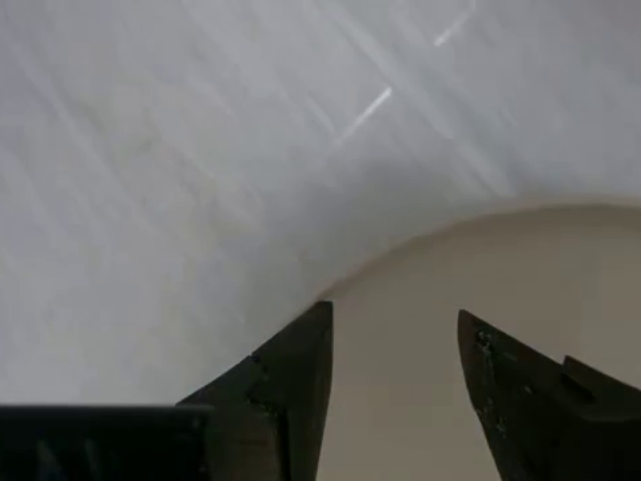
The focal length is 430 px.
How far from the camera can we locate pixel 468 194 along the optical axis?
134 mm

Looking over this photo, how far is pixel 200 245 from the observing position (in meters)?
0.153

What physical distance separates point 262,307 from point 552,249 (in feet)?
0.321

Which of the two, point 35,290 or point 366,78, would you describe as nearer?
point 366,78

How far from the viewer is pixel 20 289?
0.168 meters

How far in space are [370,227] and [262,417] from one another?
9.4 centimetres

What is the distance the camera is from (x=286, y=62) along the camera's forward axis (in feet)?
0.455

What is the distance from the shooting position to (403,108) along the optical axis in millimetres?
134

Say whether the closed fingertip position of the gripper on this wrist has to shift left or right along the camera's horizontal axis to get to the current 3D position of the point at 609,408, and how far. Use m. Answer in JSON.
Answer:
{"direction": "right", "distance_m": 0.021}

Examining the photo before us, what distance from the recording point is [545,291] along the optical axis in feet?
0.441

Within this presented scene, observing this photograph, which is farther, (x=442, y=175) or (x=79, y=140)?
(x=79, y=140)

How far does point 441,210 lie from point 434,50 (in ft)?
0.162

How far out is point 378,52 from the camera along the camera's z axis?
133 millimetres

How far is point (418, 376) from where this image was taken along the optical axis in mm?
145

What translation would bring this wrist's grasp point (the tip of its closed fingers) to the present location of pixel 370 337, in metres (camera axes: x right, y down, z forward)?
(0.000, 0.014, 0.039)

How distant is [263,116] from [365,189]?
0.134 feet

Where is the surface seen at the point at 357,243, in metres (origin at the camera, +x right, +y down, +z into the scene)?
(0.012, 0.001, 0.143)

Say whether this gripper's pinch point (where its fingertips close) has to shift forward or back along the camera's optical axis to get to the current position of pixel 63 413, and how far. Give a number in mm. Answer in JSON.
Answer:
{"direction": "back", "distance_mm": 71}

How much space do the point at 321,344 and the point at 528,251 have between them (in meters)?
0.084

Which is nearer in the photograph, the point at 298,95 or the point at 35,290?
the point at 298,95

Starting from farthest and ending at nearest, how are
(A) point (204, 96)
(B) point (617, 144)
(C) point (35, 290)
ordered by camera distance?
(C) point (35, 290)
(A) point (204, 96)
(B) point (617, 144)

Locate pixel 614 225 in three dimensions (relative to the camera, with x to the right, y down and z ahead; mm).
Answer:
(92, -5, 128)

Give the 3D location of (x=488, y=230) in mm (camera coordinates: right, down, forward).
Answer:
(54, -3, 135)

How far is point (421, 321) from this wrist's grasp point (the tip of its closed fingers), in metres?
0.039

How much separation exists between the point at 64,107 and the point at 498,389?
161 mm

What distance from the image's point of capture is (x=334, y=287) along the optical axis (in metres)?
0.147

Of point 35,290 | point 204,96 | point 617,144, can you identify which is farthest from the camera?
point 35,290
